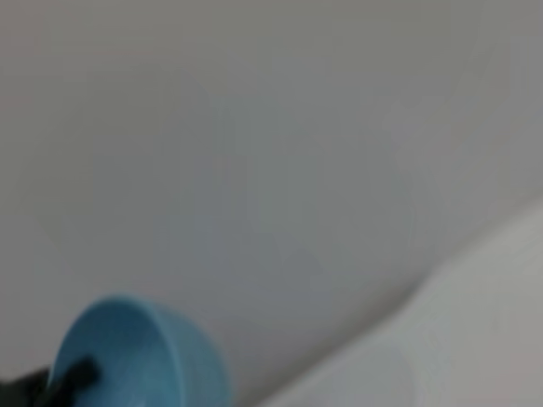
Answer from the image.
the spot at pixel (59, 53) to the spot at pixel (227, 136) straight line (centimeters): 13.6
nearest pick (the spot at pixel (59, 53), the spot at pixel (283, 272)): spot at pixel (59, 53)
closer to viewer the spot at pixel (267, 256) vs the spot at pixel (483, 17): spot at pixel (483, 17)
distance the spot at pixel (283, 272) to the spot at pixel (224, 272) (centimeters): 5.5
